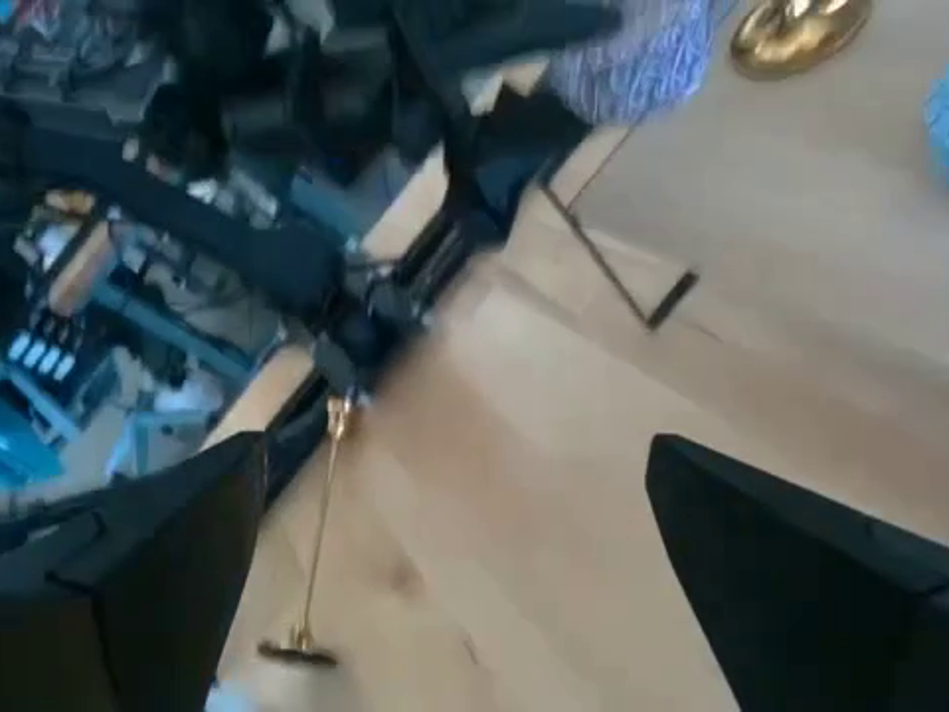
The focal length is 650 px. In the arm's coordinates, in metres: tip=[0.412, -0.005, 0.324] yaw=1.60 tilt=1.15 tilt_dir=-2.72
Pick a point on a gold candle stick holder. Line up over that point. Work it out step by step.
Gold candle stick holder: at (795, 30)
Spot straight below the gripper: (872, 709)
Gap right in the image ≈ 0.105 m, after correcting for the viewing angle (in raw pixels, the point is left of the landing spot)
Gap up in the image ≈ 0.296 m
Image right, in the arm's axes = (cos(yaw), sin(yaw)) = (cos(1.60), sin(1.60)) = (-0.029, 1.000)
Image up, in the arm's axes = (-sin(yaw), cos(yaw)) = (-1.000, -0.029)
Move = gap right × image right + gap up × image up = 0.105 × (-0.029, 1.000) + 0.296 × (-1.000, -0.029) = (-0.299, 0.096) m
New position = tip + move = (0.412, -0.005) + (-0.299, 0.096) = (0.113, 0.091) m
Length of the move = √((-0.299)² + 0.096²) = 0.314 m
Lined up before moving (within 0.02 m)? 0.314 ≥ 0.02, so no
